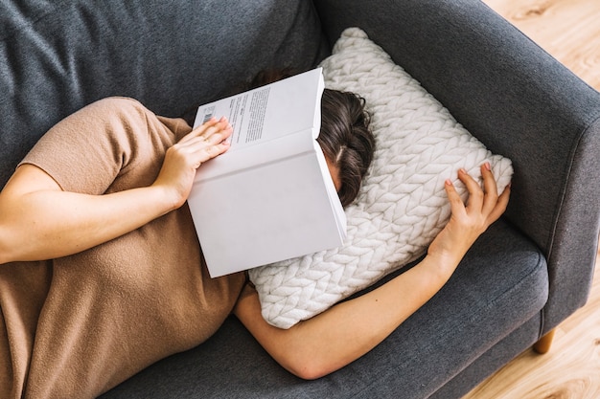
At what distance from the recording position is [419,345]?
1.13 metres

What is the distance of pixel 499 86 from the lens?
1142 mm

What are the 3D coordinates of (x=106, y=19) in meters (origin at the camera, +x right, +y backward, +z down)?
(-0.35, -1.23, -0.32)

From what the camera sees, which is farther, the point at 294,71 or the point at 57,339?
the point at 294,71

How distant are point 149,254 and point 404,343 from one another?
453 millimetres

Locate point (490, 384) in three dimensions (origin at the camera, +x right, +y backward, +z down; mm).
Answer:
(407, -1459, 396)

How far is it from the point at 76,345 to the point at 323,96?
604 millimetres

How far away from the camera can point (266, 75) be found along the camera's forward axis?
1.31m

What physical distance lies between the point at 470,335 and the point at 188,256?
1.64ft

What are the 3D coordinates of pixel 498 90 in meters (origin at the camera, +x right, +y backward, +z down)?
(0.33, -1.14, -0.18)

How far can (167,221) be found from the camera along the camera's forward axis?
3.86 ft

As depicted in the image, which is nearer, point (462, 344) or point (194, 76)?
point (462, 344)

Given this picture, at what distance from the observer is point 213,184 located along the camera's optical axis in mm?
1135

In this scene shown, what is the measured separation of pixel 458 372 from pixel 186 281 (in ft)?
1.66

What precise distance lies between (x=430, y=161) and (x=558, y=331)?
60 centimetres

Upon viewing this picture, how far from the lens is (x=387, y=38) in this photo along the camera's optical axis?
134cm

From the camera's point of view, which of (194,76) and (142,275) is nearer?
(142,275)

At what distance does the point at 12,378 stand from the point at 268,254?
0.46m

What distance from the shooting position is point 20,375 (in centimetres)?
110

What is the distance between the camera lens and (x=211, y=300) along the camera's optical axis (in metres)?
1.20

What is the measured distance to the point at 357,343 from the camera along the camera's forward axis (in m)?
1.10
